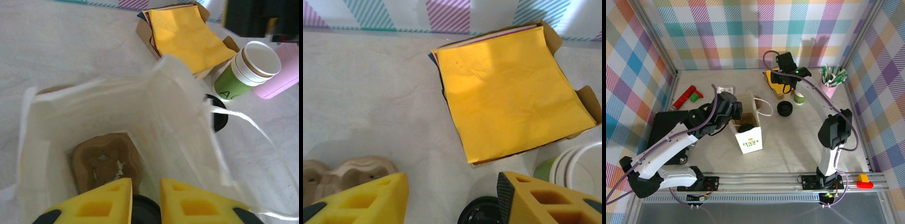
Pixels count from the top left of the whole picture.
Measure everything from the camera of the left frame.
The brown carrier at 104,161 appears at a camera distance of 0.339 m.
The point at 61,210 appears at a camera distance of 0.062 m.
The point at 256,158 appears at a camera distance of 0.478 m.
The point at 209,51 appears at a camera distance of 0.536 m.
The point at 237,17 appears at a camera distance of 0.233 m.
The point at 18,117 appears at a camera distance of 0.357 m.
